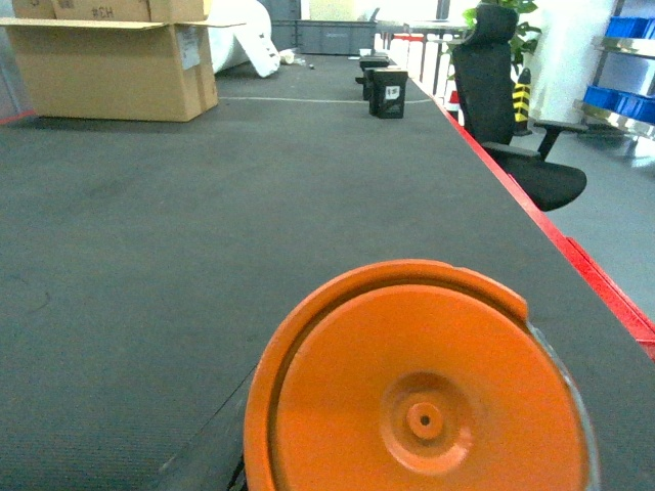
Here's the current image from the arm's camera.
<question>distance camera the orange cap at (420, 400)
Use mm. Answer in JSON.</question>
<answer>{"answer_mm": 69}</answer>
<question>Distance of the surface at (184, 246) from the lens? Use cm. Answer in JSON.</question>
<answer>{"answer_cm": 57.4}</answer>
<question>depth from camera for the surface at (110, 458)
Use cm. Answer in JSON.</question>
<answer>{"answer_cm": 31.1}</answer>
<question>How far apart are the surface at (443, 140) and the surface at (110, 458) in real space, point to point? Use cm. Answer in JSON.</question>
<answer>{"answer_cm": 98.2}</answer>
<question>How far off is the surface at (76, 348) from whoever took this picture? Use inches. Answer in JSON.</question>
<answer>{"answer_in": 15.8}</answer>
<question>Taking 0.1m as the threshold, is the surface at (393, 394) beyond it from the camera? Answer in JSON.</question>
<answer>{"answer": false}</answer>
